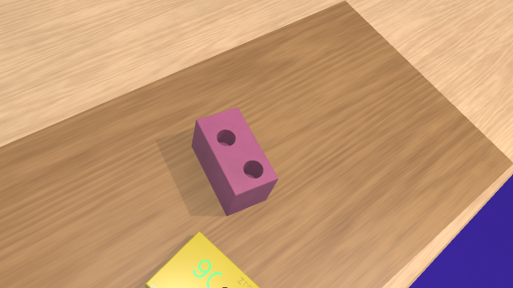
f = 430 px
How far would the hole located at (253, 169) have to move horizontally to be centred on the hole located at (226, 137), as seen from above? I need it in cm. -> About 3cm.
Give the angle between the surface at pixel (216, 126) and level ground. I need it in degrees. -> About 0 deg.
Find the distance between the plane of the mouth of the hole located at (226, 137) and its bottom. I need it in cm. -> About 2cm.
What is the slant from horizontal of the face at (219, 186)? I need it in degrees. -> About 90 deg.
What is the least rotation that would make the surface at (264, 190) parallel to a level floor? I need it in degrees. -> About 90 deg.
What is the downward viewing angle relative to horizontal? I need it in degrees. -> About 57 deg.
